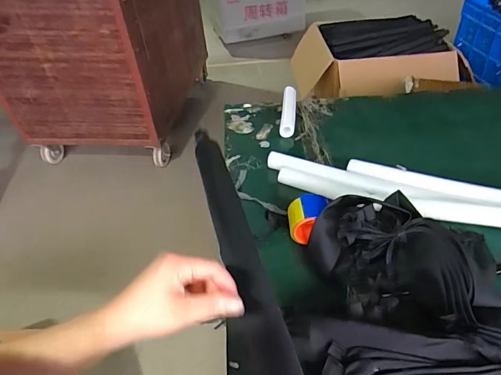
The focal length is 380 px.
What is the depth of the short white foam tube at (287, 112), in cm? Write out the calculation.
Opposite edges: (291, 86), (285, 138)
True span: about 16.8 cm
Span in pixels = sqrt((291 - 285)^2 + (138 - 86)^2) = 52 px
Distance = focal length * true span / span in pixels = 380 * 16.8 / 52 = 122.8 cm
